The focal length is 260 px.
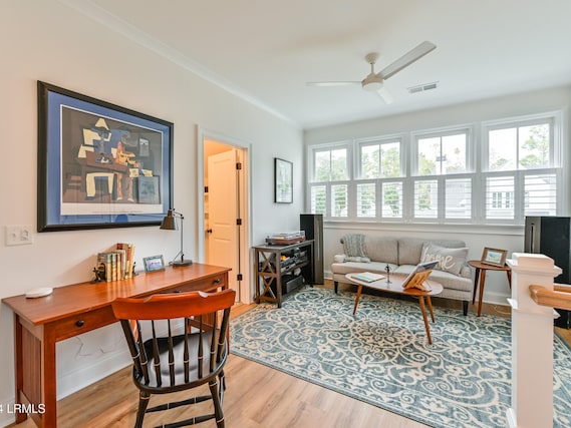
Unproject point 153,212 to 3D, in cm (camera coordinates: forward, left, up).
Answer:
(243, 121, 1)

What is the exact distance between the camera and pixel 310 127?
501 cm

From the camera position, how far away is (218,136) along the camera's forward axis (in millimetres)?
3139

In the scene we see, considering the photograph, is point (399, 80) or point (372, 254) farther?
point (372, 254)

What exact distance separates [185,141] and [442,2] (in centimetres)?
249

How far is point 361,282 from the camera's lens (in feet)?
9.78

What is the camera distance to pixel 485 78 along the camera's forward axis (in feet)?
10.3

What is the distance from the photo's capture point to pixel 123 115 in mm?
2197

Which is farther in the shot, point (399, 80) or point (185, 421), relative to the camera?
point (399, 80)

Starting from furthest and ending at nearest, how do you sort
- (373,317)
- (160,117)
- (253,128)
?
1. (253,128)
2. (373,317)
3. (160,117)

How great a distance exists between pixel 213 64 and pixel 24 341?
2780 millimetres

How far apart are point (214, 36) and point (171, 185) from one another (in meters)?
1.41

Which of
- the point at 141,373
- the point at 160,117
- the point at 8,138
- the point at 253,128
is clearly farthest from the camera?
the point at 253,128

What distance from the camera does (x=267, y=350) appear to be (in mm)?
2436

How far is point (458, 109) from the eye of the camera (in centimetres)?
384

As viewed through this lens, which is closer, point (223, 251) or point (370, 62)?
point (370, 62)

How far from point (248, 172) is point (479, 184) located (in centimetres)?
327

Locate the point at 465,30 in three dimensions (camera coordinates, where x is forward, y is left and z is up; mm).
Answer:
(2266, -1554, 1588)

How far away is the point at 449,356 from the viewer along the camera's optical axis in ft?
7.53

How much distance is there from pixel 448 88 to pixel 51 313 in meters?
4.47

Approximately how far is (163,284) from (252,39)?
222 cm

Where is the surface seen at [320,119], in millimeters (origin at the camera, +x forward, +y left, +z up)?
(4642, -621, 1663)

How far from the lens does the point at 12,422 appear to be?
64.9 inches
